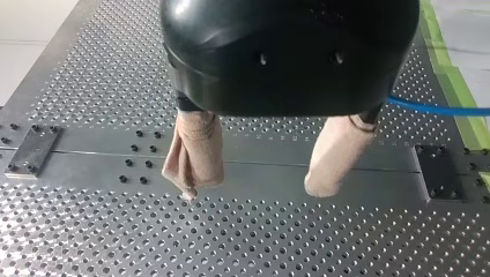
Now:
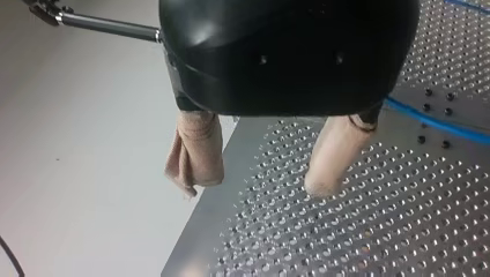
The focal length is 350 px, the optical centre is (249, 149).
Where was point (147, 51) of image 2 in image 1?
out of view
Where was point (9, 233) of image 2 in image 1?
out of view
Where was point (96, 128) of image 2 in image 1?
out of view
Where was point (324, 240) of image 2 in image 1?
out of view
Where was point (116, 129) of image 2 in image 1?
out of view
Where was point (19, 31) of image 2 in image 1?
out of view
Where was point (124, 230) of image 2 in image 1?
out of view
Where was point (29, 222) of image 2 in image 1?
out of view
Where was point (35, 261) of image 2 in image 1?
out of view
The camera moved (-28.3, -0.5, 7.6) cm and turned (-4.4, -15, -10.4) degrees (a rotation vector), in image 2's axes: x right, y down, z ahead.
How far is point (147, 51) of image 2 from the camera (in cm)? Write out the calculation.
Match in image 1: out of view, so can't triangulate
Estimated depth ~ 175.3 cm
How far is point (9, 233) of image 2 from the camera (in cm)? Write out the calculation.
Match in image 1: out of view, so can't triangulate
Estimated depth ~ 123.1 cm
